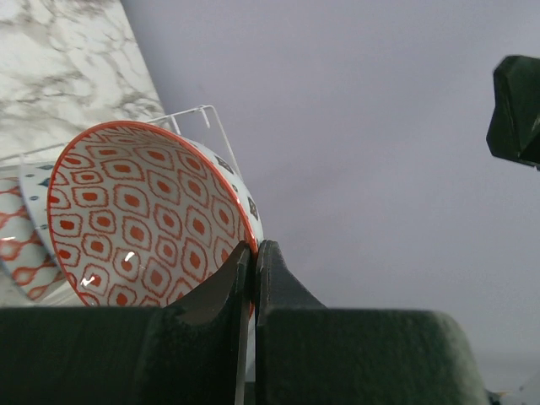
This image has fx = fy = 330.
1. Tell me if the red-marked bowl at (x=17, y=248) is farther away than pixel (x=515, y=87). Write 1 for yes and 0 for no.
1
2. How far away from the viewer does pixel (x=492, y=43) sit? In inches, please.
approximately 19.4 inches
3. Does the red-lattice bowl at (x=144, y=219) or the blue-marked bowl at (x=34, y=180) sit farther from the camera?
the blue-marked bowl
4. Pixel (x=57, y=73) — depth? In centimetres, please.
approximately 46.5 centimetres
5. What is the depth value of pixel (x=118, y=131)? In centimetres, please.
approximately 15.0 centimetres
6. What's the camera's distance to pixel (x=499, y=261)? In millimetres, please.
approximately 576 millimetres
